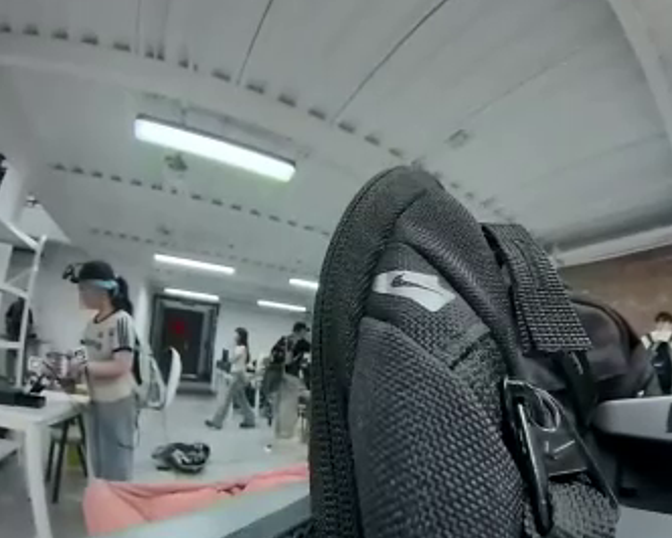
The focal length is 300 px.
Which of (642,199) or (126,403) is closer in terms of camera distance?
(126,403)

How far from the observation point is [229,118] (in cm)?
241.9

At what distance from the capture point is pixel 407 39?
1604 mm

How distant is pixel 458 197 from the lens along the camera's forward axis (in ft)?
9.736

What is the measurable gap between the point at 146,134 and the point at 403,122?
1.858 meters

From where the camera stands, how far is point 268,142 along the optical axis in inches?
105.92

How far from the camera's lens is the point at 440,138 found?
2.335m

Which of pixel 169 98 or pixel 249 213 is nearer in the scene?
pixel 169 98

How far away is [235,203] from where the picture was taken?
12.416ft

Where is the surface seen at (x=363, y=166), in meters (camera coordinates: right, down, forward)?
(0.208, -0.845, 2.517)

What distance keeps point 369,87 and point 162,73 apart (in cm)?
138.1

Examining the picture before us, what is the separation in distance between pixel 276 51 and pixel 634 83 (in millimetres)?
2268

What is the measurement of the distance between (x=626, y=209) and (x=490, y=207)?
154.3 centimetres

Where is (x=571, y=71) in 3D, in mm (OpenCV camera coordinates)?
(1372, -1310, 1445)

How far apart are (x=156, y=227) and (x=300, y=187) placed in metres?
2.633

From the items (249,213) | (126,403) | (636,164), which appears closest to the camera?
(126,403)

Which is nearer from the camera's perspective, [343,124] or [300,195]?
[343,124]

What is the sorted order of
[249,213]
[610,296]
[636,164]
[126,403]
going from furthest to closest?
[249,213] → [610,296] → [636,164] → [126,403]

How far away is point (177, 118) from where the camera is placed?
2423mm

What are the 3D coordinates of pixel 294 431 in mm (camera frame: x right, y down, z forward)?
(-641, 2230, 3904)

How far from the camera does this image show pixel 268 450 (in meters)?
3.290

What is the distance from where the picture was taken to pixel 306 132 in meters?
2.313

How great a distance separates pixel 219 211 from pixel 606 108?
411.6 cm
